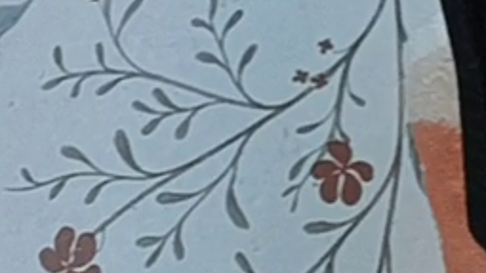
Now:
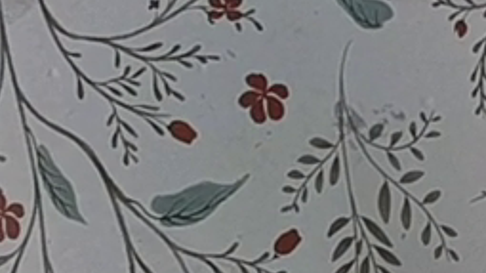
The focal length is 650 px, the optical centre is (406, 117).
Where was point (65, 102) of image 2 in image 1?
hidden
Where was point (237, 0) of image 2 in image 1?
out of view
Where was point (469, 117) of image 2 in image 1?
out of view
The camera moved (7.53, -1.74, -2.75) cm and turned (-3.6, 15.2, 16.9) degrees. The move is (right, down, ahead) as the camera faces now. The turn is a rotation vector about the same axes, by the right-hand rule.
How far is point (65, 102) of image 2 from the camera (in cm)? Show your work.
Match in image 1: hidden, so can't triangulate
Depth by eye ≈ 19.4 cm
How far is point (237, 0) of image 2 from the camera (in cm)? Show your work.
Match in image 1: out of view, so can't triangulate
Depth by eye ≈ 21.8 cm
